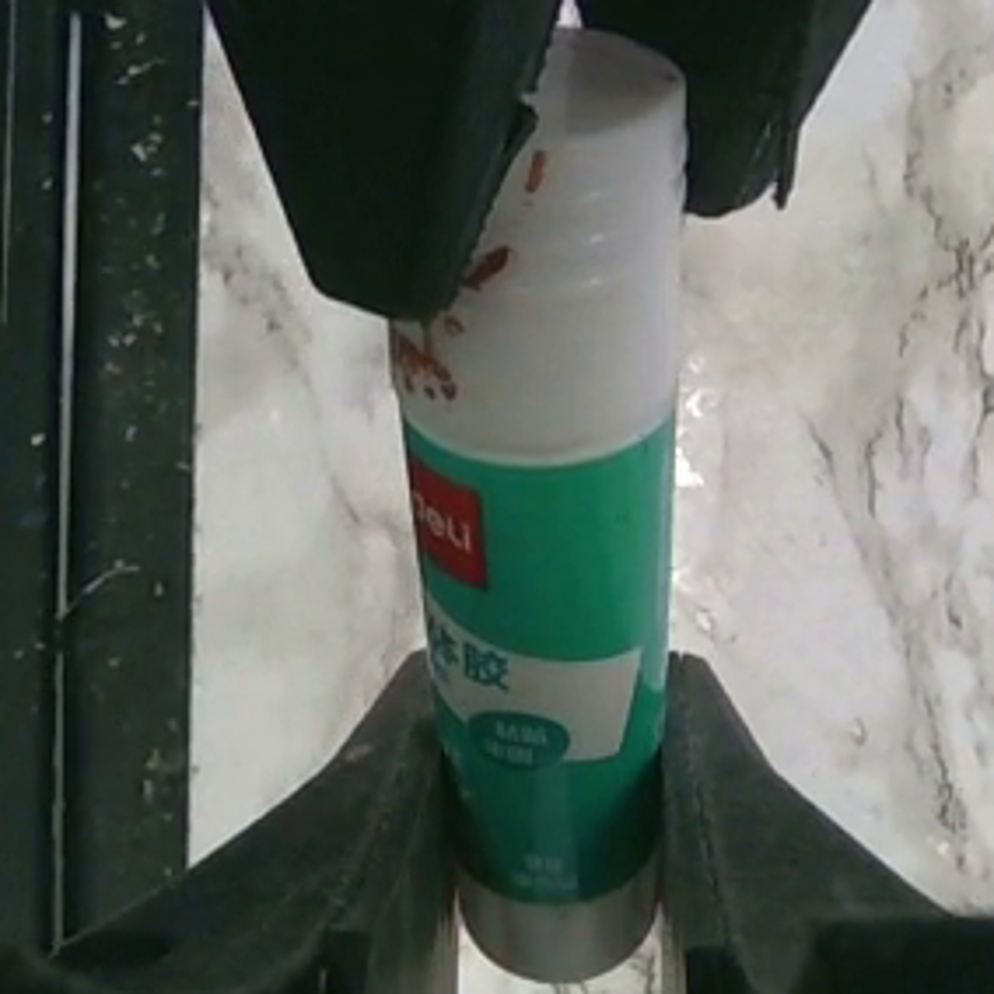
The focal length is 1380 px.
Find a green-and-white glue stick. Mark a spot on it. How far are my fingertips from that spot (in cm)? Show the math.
Where the fingertips would meet: pixel (576, 687), depth ≈ 14.9 cm
Green-and-white glue stick: pixel (537, 390), depth ≈ 8.2 cm
Ahead = object depth - fingertip depth = 8.2 - 14.9 = -6.7 cm
Right of the fingertips ≈ 0.0 cm
Down from the fingertips ≈ -2.6 cm
Total distance = √(ahead² + right² + down²) = √((-6.7)² + 0.0² + (-2.6)²) = 7.2 cm
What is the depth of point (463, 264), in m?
0.077
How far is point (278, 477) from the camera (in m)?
0.306
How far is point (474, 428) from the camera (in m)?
0.085
